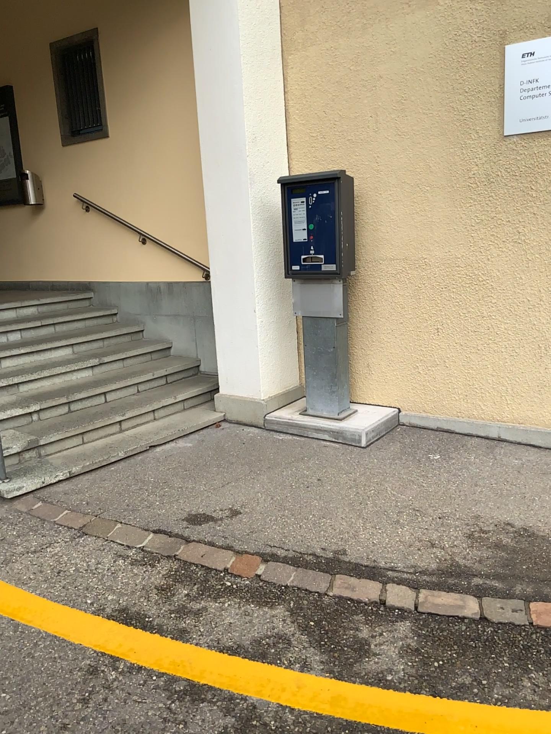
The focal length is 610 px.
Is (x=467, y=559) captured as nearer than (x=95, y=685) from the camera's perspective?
No

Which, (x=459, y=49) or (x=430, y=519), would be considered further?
(x=459, y=49)

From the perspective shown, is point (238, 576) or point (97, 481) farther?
point (97, 481)

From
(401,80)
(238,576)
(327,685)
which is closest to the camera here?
(327,685)

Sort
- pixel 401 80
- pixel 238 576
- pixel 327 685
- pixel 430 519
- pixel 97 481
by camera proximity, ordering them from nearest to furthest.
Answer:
pixel 327 685 < pixel 238 576 < pixel 430 519 < pixel 97 481 < pixel 401 80

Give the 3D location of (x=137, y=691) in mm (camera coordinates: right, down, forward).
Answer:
(-458, 1114, 2043)

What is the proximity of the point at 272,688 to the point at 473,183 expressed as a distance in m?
3.10

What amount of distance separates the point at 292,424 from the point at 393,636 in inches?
88.3

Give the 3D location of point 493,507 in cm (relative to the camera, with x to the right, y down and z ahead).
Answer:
(112, 76, 312)

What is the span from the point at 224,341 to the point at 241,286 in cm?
44

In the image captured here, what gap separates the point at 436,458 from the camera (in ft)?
12.4

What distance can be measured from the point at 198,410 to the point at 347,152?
7.13 ft

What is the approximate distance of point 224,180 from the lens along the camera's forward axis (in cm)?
426

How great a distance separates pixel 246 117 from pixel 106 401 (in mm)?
2248

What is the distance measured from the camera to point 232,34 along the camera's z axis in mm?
4000

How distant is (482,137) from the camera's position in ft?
12.3

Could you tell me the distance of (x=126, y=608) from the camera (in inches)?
97.1

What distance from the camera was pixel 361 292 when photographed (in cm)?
443

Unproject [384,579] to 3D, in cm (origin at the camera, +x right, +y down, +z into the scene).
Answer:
(47, 94, 260)

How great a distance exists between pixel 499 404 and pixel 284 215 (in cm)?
193

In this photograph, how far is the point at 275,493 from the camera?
3408mm

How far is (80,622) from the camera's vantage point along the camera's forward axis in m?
2.38

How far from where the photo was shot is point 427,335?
166 inches
